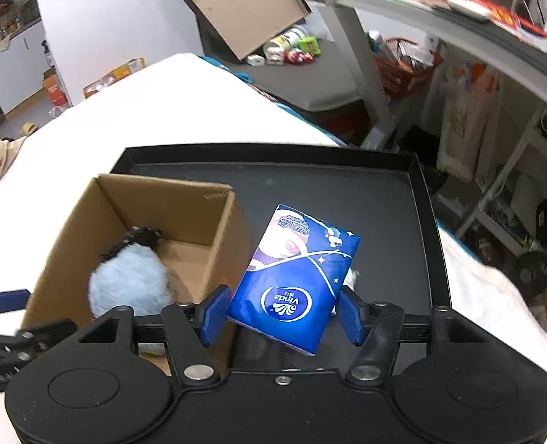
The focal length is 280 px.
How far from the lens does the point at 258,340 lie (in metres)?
0.249

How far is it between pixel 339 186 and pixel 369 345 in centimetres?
29.7

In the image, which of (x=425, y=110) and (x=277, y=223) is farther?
(x=425, y=110)

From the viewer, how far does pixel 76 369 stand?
0.049 meters

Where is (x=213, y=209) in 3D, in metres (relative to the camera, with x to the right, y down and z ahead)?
(-0.053, -0.011, 0.246)

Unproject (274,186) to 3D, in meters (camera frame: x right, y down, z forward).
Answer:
(0.002, -0.045, 0.356)

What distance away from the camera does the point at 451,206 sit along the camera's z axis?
0.799 m

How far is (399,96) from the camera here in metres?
0.524

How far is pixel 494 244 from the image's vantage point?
63.1 centimetres

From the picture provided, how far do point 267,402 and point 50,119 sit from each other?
87.26 inches

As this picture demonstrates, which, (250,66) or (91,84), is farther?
(91,84)

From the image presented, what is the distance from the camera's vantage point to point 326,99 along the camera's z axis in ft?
1.756

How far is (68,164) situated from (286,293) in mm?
513

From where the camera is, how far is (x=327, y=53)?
0.725 meters

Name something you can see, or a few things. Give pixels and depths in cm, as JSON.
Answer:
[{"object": "cardboard box", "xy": [222, 245], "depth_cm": 20.4}, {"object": "black tray", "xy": [352, 184], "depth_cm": 35.1}, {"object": "fluffy light-blue plush", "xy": [127, 279], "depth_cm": 20.3}, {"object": "blue Vinda tissue pack", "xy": [294, 271], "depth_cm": 13.3}]

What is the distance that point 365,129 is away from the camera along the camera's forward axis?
73.7 cm

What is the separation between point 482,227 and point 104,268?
894 millimetres

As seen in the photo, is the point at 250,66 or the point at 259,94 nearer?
the point at 259,94
